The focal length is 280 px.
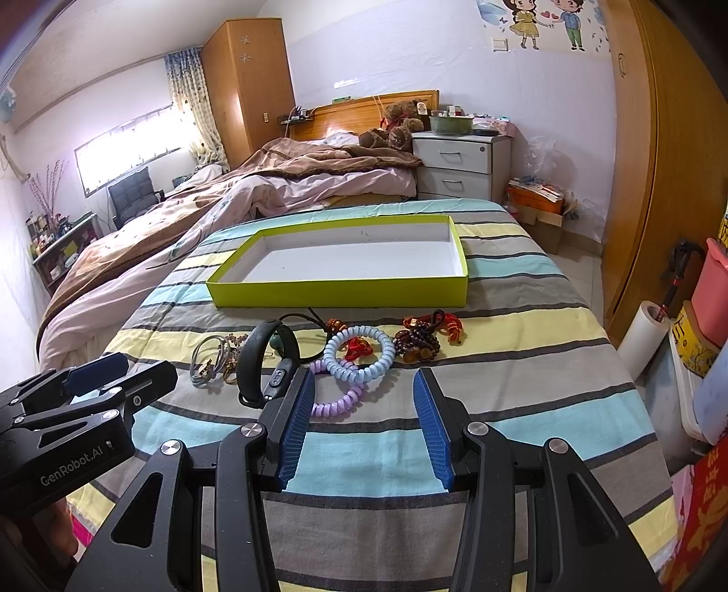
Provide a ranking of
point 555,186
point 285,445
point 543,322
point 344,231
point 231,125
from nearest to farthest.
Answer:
1. point 285,445
2. point 543,322
3. point 344,231
4. point 555,186
5. point 231,125

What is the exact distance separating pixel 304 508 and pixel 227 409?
0.335ft

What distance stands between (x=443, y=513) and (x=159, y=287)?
479mm

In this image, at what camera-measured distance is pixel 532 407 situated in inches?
6.13

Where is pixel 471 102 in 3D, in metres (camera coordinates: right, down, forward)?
(0.645, -1.192, 1.233)

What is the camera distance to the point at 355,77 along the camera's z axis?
5.280ft

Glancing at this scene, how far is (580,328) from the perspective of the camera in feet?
0.654

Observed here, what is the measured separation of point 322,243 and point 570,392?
0.350 metres

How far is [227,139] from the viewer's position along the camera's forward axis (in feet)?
7.079

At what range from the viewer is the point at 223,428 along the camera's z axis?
0.175m

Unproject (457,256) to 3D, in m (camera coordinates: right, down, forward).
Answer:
(0.103, -0.052, 0.284)

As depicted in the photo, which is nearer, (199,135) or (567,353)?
(567,353)

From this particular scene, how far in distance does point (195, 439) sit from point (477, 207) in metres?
0.504

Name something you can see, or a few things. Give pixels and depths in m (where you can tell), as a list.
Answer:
- lime-green tray (341, 289): 0.256 m
- lilac coil tie (339, 405)
- black wristband (266, 359)
- pale blue coil tie (362, 353)

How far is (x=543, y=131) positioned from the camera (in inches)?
41.46

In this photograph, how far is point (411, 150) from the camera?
120.7 centimetres

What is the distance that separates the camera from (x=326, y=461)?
0.152 metres

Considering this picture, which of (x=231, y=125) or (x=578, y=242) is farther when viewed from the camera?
(x=231, y=125)
